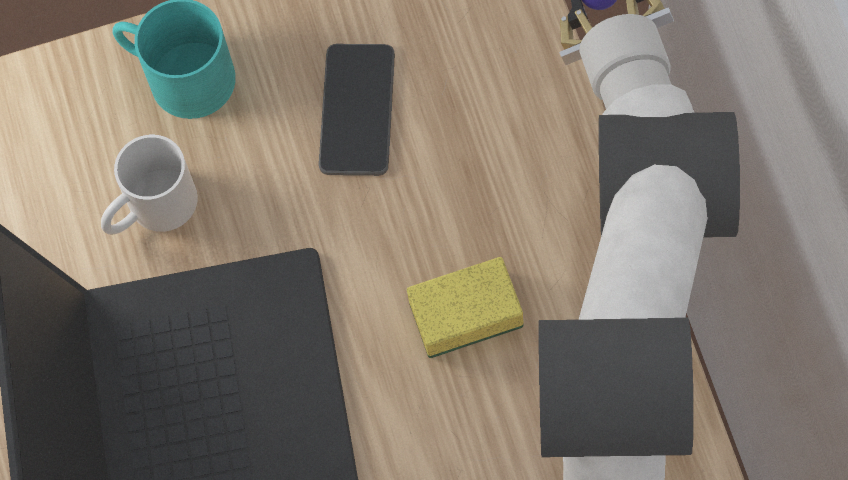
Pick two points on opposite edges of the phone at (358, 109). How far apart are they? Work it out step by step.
True size: about 7.1 cm
Edge pixels: (322, 107), (391, 111)
Size in the image = sqrt((391 - 322)^2 + (111 - 107)^2) = 69 px
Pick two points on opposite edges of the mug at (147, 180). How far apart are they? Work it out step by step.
True size: about 9.7 cm
Edge pixels: (145, 135), (150, 229)
Size in the image = sqrt((150 - 145)^2 + (229 - 135)^2) = 94 px
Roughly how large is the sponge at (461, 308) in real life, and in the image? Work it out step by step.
True size: about 10.0 cm
Edge pixels: (416, 323), (514, 291)
Size in the image = sqrt((514 - 416)^2 + (323 - 291)^2) = 103 px
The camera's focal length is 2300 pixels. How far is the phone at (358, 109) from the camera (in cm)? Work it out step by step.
Distance = focal length * true size / size in the image = 2300 * 7.1 / 69 = 236.7 cm
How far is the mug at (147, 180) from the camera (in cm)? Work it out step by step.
Distance = focal length * true size / size in the image = 2300 * 9.7 / 94 = 237.3 cm
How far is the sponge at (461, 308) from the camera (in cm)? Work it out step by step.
Distance = focal length * true size / size in the image = 2300 * 10.0 / 103 = 223.3 cm
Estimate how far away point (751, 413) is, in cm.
290.7
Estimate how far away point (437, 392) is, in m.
2.224
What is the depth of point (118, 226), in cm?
228.1
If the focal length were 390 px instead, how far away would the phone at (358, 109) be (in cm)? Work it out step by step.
Distance = focal length * true size / size in the image = 390 * 7.1 / 69 = 40.1 cm
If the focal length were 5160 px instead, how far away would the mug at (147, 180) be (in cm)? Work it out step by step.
Distance = focal length * true size / size in the image = 5160 * 9.7 / 94 = 532.5 cm
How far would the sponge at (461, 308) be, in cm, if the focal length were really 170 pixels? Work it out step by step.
Distance = focal length * true size / size in the image = 170 * 10.0 / 103 = 16.5 cm
